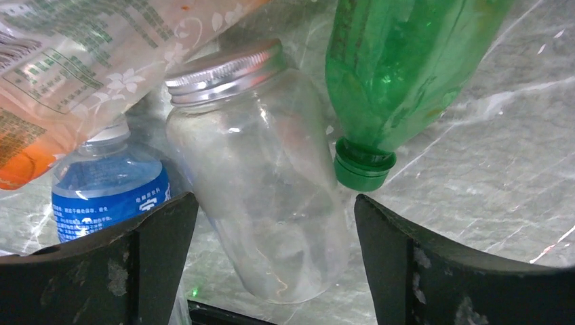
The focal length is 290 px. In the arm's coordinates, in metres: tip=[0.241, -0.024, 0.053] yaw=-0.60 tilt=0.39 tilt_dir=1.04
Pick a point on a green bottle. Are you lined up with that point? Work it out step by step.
Green bottle: pixel (401, 68)
Spot straight below the gripper: (274, 198)
Offset right in the image ≈ 0.048 m
Offset up in the image ≈ 0.067 m
Image right, in the arm's axes = (cos(yaw), sin(yaw)) = (cos(-0.60), sin(-0.60)) = (0.825, -0.565)
Image up, in the arm's axes = (-sin(yaw), cos(yaw)) = (0.565, 0.825)
Move = offset right × image right + offset up × image up = 0.048 × (0.825, -0.565) + 0.067 × (0.565, 0.825) = (0.077, 0.028) m
Goal = tip + move = (0.241, -0.024) + (0.077, 0.028) = (0.318, 0.004) m
Distance to move = √(0.077² + 0.028²) = 0.082 m
Lined up (within 0.02 m)? 0.082 ≥ 0.02, so no
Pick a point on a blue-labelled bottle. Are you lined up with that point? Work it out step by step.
Blue-labelled bottle: pixel (109, 196)
Spot straight below the gripper: (274, 198)
Offset right in the image ≈ -0.087 m
Offset up in the image ≈ -0.002 m
Image right, in the arm's axes = (cos(yaw), sin(yaw)) = (cos(-0.60), sin(-0.60)) = (0.825, -0.565)
Image up, in the arm's axes = (-sin(yaw), cos(yaw)) = (0.565, 0.825)
Move = offset right × image right + offset up × image up = -0.087 × (0.825, -0.565) + (-0.002) × (0.565, 0.825) = (-0.073, 0.048) m
Goal = tip + move = (0.241, -0.024) + (-0.073, 0.048) = (0.168, 0.024) m
Distance to move = √((-0.073)² + 0.048²) = 0.087 m
Lined up (within 0.02 m)? 0.087 ≥ 0.02, so no
